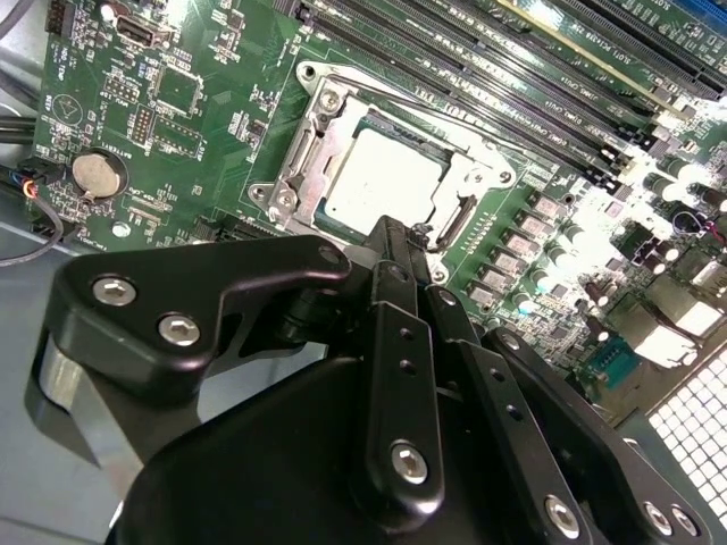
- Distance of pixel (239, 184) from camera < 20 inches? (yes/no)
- yes
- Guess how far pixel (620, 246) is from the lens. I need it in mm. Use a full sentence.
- Pixel (620, 246) appears at a camera distance of 213 millimetres.
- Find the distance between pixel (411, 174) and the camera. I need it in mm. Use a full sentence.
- From where the picture was taken, pixel (411, 174) is about 189 millimetres away.
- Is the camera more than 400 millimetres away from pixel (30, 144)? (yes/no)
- no
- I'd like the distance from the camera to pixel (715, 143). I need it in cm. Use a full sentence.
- The distance between the lens and pixel (715, 143) is 19.0 centimetres.
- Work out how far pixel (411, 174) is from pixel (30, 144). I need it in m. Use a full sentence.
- Taking depth into account, pixel (411, 174) and pixel (30, 144) are 0.177 metres apart.
